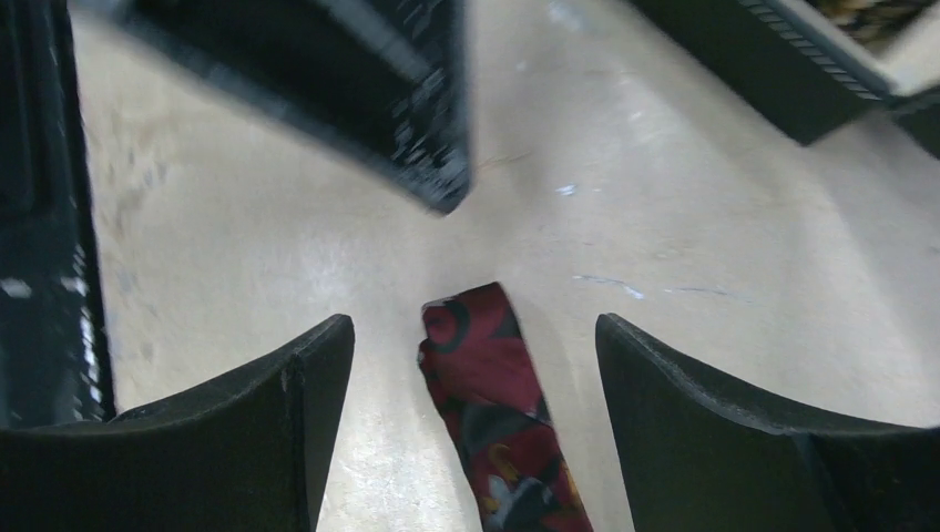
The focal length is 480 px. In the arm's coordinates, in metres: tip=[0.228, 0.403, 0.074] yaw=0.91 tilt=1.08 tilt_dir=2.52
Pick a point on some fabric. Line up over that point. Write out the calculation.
Fabric: at (474, 360)
Where the gripper would land: (479, 327)
Offset right in the picture ≈ -0.001 m
Offset up in the picture ≈ -0.011 m
Picture right, in the arm's axes = (cos(yaw), sin(yaw)) = (cos(0.91), sin(0.91)) = (0.614, 0.790)
Picture up, in the arm's axes = (-sin(yaw), cos(yaw)) = (-0.790, 0.614)
Move = offset right · picture right + offset up · picture up = -0.001 · (0.614, 0.790) + (-0.011) · (-0.790, 0.614) = (0.008, -0.008) m
Target = tip + move = (0.228, 0.403) + (0.008, -0.008) = (0.236, 0.395) m
Length of the move = √(0.008² + (-0.008)²) = 0.011 m
Lined up before the move (within 0.02 m)? 0.011 < 0.02, so yes
